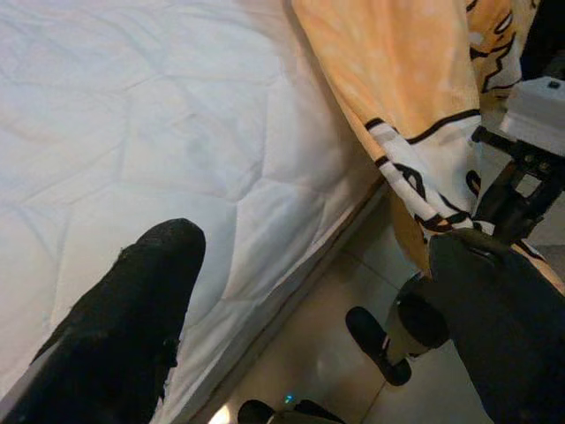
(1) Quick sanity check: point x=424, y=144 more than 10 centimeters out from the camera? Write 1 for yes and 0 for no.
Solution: 1
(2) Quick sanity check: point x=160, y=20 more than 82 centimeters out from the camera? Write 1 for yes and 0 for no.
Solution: 0
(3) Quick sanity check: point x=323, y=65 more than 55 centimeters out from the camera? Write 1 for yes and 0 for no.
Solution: 0
